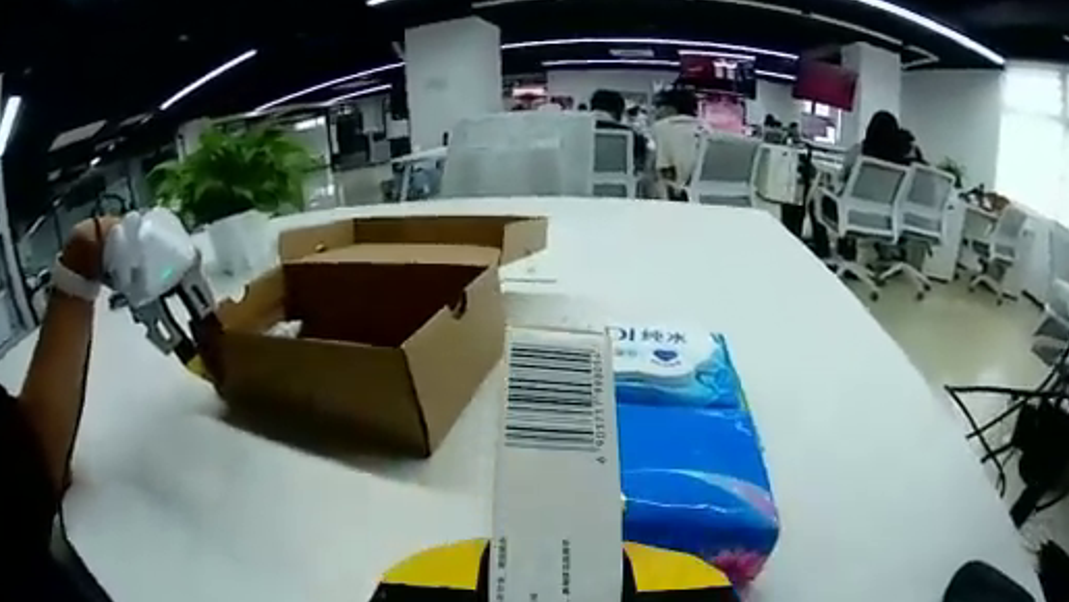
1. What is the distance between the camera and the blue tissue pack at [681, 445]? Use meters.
The blue tissue pack at [681, 445] sits 0.222m from the camera.
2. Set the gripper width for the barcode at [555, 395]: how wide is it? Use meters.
The barcode at [555, 395] is roughly 0.021m across.
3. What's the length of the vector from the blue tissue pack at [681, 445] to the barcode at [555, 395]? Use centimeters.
Between the blue tissue pack at [681, 445] and the barcode at [555, 395], the distance is 14.9cm.
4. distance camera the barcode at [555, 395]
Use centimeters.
The camera is separated from the barcode at [555, 395] by 10.0cm.
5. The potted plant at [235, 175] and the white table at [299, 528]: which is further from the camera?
Of the potted plant at [235, 175] and the white table at [299, 528], the more remote from the camera is the potted plant.
